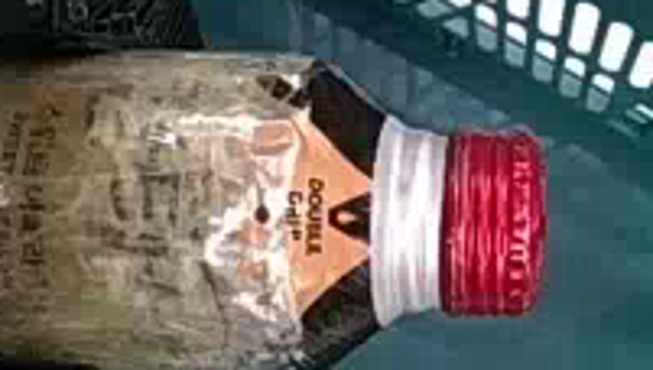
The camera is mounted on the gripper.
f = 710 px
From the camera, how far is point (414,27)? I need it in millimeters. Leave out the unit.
306
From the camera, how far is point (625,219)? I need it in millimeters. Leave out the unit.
311
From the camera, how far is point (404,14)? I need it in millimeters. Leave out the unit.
301
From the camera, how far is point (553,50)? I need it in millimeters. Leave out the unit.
266
